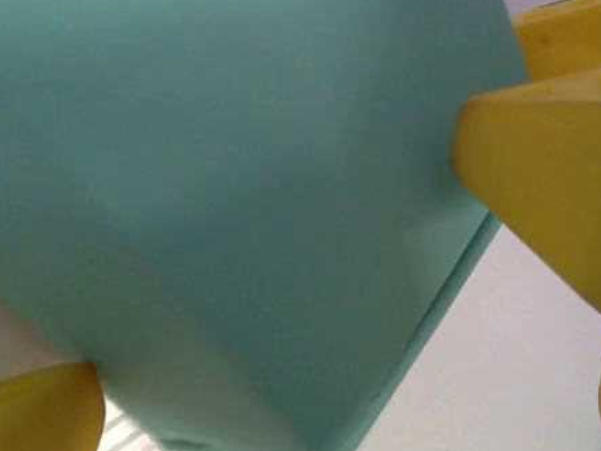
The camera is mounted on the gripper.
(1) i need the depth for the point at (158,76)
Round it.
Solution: Maybe 7 centimeters.
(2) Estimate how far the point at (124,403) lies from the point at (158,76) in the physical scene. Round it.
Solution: I get 7 centimeters.
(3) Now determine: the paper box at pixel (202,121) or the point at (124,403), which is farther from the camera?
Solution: The point at (124,403) lies farther out.
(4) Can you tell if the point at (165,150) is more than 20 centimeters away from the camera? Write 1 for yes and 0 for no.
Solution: 0
